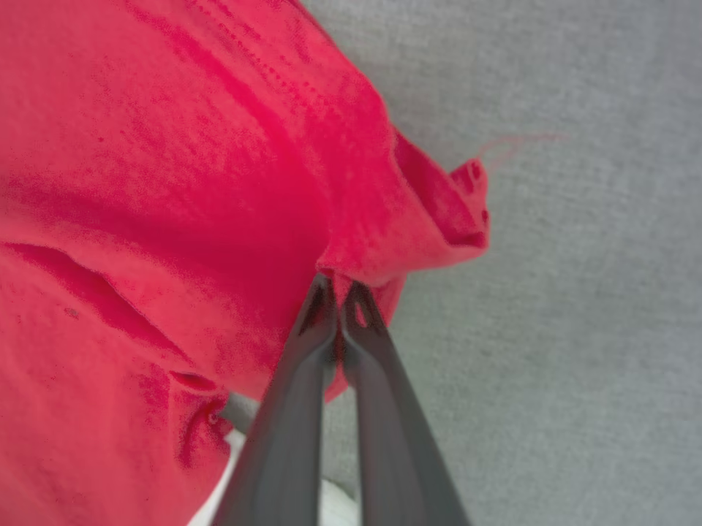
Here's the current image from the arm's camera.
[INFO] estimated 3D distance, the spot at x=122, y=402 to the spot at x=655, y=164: 7.8 inches
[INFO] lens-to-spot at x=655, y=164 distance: 4.4 inches
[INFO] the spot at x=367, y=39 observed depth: 3.9 inches
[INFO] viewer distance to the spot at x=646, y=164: 4.4 inches
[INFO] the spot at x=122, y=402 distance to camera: 5.0 inches
